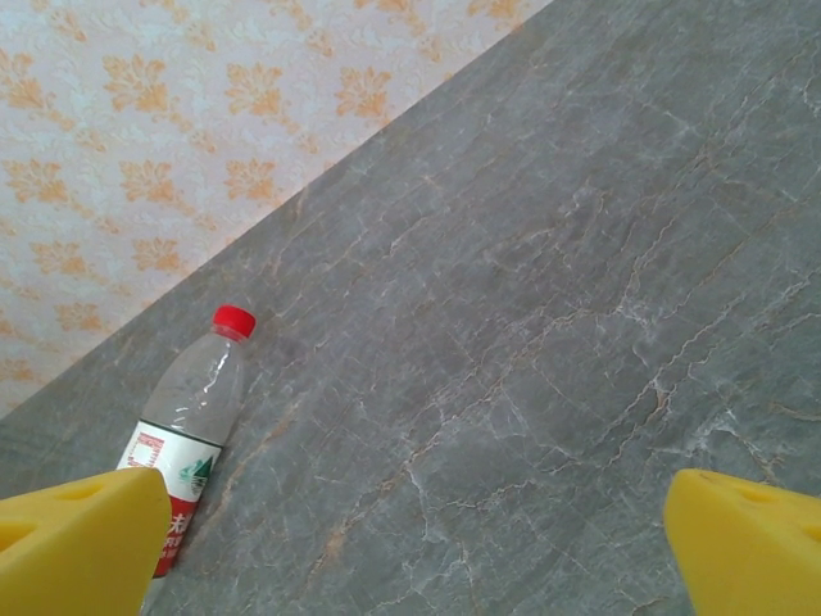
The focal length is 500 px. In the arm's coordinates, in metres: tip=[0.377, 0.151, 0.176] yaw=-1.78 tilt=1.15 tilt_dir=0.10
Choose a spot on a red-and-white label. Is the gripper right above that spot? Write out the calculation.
Red-and-white label: at (184, 458)
Going straight down, the gripper lands at: (639, 573)
Gap right in the picture ≈ -0.267 m
Gap up in the picture ≈ 0.082 m
Picture right, in the arm's axes = (cos(yaw), sin(yaw)) = (cos(-1.78), sin(-1.78)) = (-0.208, -0.978)
Picture up, in the arm's axes = (-sin(yaw), cos(yaw)) = (0.978, -0.208)
Move = gap right × picture right + gap up × picture up = -0.267 × (-0.208, -0.978) + 0.082 × (0.978, -0.208) = (0.136, 0.244) m
Target = tip + move = (0.377, 0.151) + (0.136, 0.244) = (0.513, 0.395) m
Length of the move = √(0.136² + 0.244²) = 0.279 m
Lined up (within 0.02 m)? 0.279 ≥ 0.02, so no
